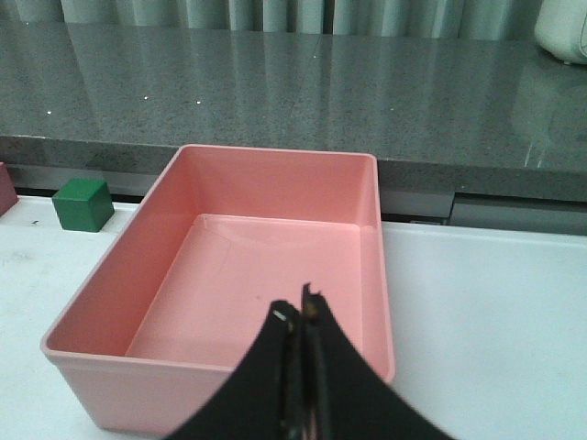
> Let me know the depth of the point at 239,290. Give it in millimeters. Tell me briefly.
Its depth is about 491 mm.
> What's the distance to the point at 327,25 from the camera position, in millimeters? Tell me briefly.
Around 1092 mm.
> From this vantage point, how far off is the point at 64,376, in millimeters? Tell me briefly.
Its depth is about 324 mm.
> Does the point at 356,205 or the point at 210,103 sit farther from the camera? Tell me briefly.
My answer is the point at 210,103.
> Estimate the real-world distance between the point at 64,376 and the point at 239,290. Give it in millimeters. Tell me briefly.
~200 mm
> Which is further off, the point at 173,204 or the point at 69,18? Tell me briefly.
Farther: the point at 69,18
